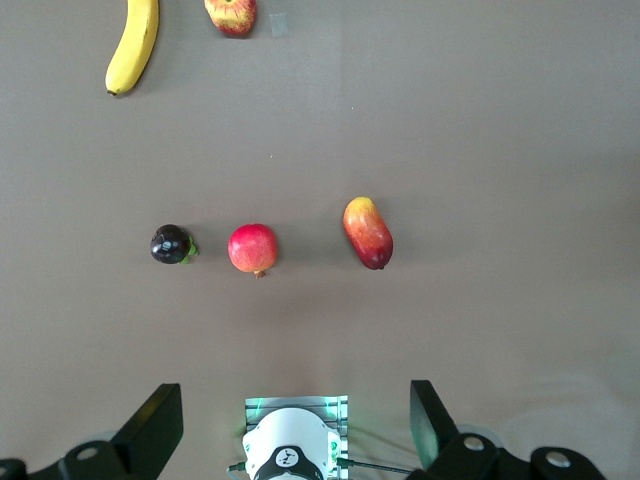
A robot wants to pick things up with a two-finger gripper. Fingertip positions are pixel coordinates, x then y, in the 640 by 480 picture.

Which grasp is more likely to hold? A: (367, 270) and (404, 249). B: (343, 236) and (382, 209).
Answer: B

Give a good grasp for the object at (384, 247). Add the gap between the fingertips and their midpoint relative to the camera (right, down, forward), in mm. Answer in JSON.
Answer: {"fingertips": [[345, 244], [391, 222]], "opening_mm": 82, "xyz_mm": [73, -17, 628]}

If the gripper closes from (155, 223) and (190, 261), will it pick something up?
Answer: Yes

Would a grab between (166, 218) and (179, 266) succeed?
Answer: Yes

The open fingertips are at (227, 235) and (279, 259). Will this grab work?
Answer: Yes

